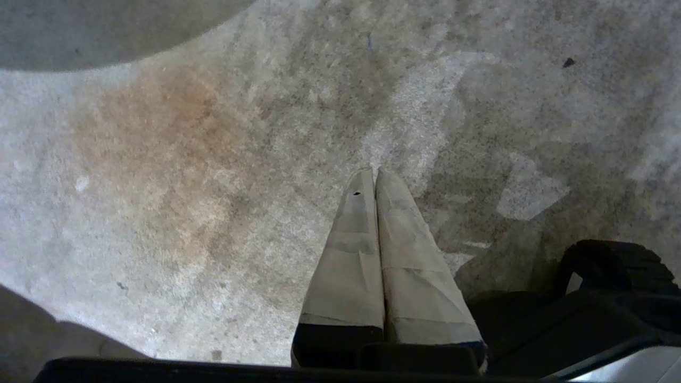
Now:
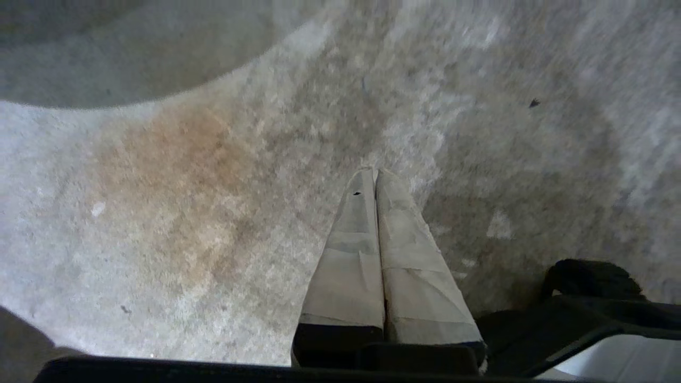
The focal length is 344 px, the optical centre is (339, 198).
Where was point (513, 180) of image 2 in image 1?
[536, 151]
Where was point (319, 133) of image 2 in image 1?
[319, 99]
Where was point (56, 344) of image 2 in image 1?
[57, 319]
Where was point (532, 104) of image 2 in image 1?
[567, 63]
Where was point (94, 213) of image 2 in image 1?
[78, 188]
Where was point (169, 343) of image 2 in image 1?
[169, 318]
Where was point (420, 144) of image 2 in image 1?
[433, 111]
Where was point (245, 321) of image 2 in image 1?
[244, 298]
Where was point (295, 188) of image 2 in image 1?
[293, 160]
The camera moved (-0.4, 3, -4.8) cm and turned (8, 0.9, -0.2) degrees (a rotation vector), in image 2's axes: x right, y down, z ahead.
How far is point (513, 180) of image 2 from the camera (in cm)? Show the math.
Match in image 1: (536, 151)
Lens distortion: small
Corrected for the turn = (536, 151) rotated by (-8, -0.9, 0.2) degrees = (527, 200)
Disparity in y = 200 - 180 = 20 px
Pixels from centre = 200 - 198 = 2 px
Depth = (focal length * move down - pixels from centre * move ahead) / disparity = (344 * 3 - 2 * (-4.8)) / 20 = (1032 - (-9.6)) / 20 = 1041.6 / 20 = 52.1 cm
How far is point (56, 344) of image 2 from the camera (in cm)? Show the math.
Match in image 1: (57, 319)
Lens distortion: small
Corrected for the turn = (57, 319) rotated by (-8, -0.9, 0.2) degrees = (29, 377)
Disparity in y = 377 - 344 = 33 px
Pixels from centre = 377 - 198 = 179 px
Depth = (focal length * move down - pixels from centre * move ahead) / disparity = (344 * 3 - 179 * (-4.8)) / 33 = (1032 - (-859.2)) / 33 = 1891.2 / 33 = 57.3 cm
